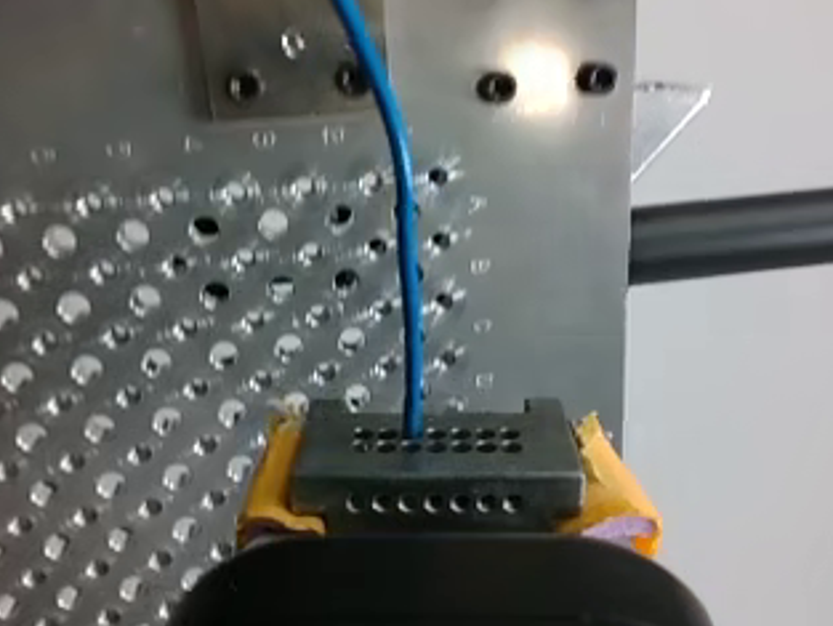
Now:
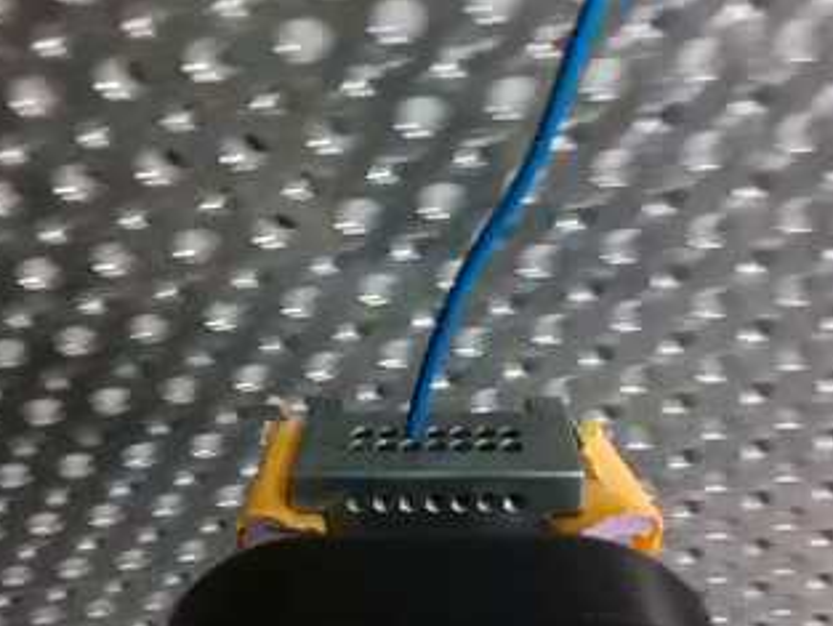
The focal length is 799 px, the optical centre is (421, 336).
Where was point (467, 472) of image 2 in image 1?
moved
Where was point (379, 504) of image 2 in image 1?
moved
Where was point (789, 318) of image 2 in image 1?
out of view
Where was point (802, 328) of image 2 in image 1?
out of view
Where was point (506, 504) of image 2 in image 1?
moved
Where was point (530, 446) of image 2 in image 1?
on the gripper
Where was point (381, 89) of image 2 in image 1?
out of view
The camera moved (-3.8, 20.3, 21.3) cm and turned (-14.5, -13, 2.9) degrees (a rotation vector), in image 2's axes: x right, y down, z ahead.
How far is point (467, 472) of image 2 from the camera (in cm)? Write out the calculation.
Same point in image 1: it moved, so can't triangulate
Depth by eye ≈ 11.0 cm
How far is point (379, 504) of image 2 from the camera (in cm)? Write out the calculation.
Same point in image 1: it moved, so can't triangulate
Depth by eye ≈ 11.1 cm
